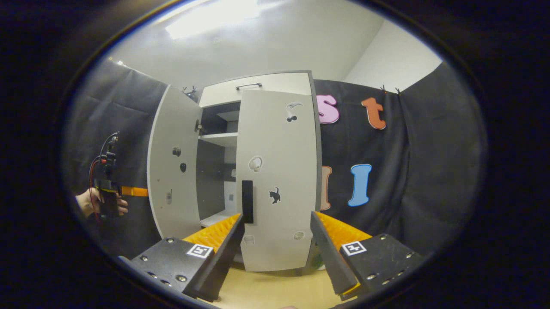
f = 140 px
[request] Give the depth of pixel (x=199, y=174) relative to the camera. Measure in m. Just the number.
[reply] 0.552
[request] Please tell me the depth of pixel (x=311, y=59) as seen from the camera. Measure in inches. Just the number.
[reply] 62.8
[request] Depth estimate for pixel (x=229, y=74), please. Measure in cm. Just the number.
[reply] 187.5
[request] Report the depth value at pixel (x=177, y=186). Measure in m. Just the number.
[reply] 0.403
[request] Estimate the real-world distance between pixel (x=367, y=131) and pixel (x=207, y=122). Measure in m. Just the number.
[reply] 0.974
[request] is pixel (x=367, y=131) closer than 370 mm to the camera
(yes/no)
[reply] No.
